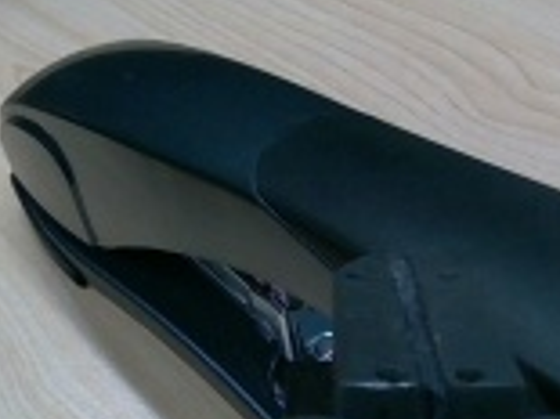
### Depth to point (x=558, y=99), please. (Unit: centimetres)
Around 28.2 cm

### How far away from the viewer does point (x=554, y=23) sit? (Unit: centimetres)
Around 31.6 cm

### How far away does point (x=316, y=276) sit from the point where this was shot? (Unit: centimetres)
Around 12.6 cm

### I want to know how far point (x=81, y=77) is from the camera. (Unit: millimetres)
Around 193 mm

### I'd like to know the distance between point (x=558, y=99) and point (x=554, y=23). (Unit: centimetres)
Around 5.0 cm

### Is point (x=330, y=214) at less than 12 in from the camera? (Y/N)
Y

